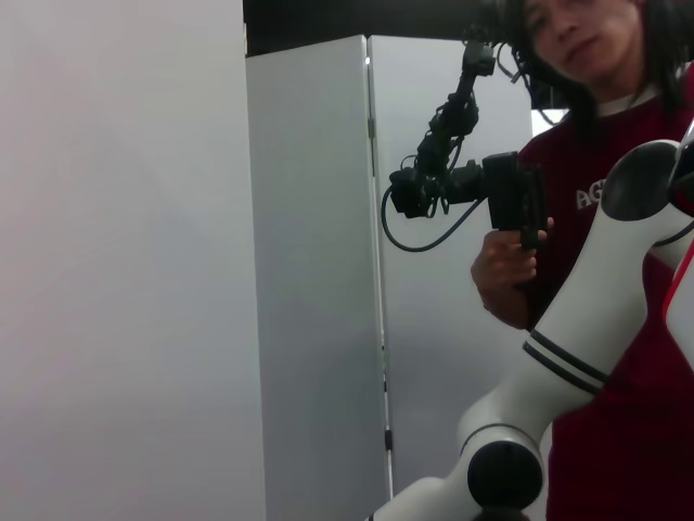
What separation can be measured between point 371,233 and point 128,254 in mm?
667

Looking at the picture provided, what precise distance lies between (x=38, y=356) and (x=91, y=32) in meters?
0.422

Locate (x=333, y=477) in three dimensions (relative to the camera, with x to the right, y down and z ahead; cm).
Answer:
(-1.4, 45.8, 142.2)

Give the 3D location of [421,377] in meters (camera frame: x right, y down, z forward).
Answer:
(0.172, 0.241, 1.397)

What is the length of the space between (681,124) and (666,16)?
0.138 m

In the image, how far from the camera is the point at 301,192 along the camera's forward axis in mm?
1475

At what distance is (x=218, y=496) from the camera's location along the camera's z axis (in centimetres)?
83.4

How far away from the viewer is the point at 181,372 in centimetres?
84.6

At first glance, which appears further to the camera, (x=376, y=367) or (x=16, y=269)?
(x=376, y=367)

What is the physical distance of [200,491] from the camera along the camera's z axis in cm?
83.1

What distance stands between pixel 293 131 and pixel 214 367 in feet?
2.550

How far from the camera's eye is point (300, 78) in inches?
59.36

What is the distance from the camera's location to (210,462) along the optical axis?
83.9 centimetres

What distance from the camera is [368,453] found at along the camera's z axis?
4.612 feet

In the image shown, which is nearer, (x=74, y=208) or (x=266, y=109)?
(x=74, y=208)

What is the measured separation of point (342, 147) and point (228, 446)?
79.9cm

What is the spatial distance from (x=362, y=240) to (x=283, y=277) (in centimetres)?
19.8

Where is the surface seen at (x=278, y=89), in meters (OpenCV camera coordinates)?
(-0.142, -0.400, 1.523)

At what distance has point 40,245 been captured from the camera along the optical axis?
2.738 ft

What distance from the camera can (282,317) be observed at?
1468 mm
